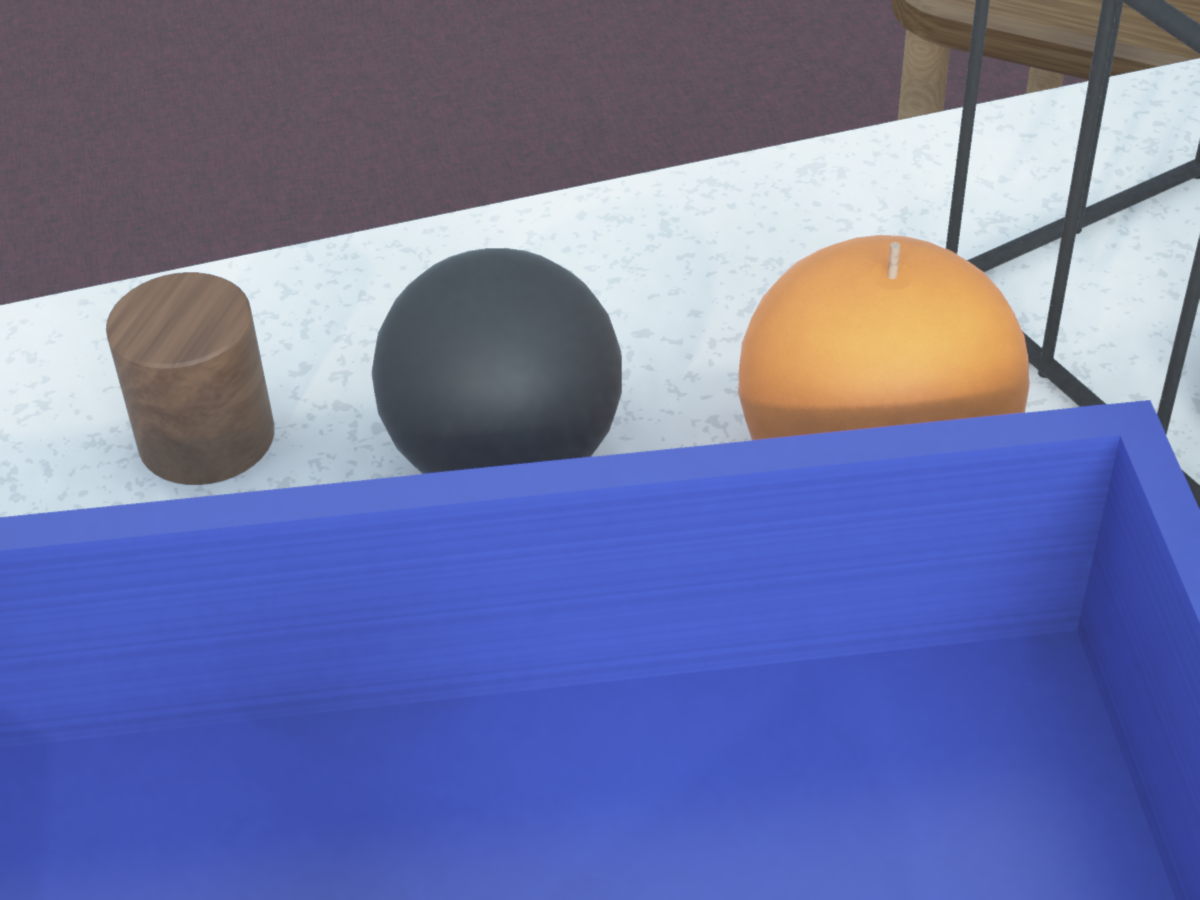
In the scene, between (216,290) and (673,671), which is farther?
(216,290)

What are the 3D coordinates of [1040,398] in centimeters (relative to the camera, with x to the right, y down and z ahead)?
(12.9, -1.5, 58.7)

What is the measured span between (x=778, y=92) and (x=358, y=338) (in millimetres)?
1363

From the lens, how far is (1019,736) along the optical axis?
49.9 cm

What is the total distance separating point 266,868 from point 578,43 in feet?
5.223

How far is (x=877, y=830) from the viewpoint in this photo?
0.480 m

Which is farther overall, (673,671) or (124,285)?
(124,285)

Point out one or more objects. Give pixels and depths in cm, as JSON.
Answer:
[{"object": "ball", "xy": [496, 364], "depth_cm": 51.6}]

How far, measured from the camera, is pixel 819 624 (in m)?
0.508

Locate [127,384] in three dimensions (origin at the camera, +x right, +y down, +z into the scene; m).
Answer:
(-0.130, -0.018, 0.551)

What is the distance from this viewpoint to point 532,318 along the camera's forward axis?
0.521 metres

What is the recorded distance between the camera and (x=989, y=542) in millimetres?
493

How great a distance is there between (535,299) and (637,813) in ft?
0.446

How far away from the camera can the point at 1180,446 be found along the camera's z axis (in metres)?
0.572

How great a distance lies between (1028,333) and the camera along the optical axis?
1.993ft

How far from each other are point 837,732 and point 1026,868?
58 millimetres

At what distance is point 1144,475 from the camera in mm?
461

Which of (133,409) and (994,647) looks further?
(133,409)
